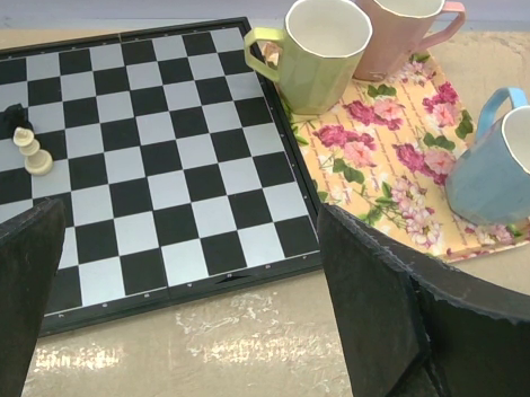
Input: Of the light blue cup @ column 512, row 176 and the yellow-green cup @ column 324, row 38, how many sit further right in the photo than the yellow-green cup @ column 324, row 38: none or one?
1) none
2) one
Output: 2)
Input: If you index the photo as a matrix with rows counted from the top, does the yellow-green cup @ column 324, row 38 sit in an earlier row than the light blue cup @ column 512, row 176?
1) no
2) yes
Output: 2)
Input: Suppose the gripper picks items starting from the bottom of the frame and working up. Which of the light blue cup @ column 512, row 176 or the yellow-green cup @ column 324, row 38 does it pick second?
1) the yellow-green cup
2) the light blue cup
Output: 1)
Input: Suppose a check flags an error unless the light blue cup @ column 512, row 176 sits right of the gripper from the camera's view. Would the check pass?
1) no
2) yes
Output: 2)
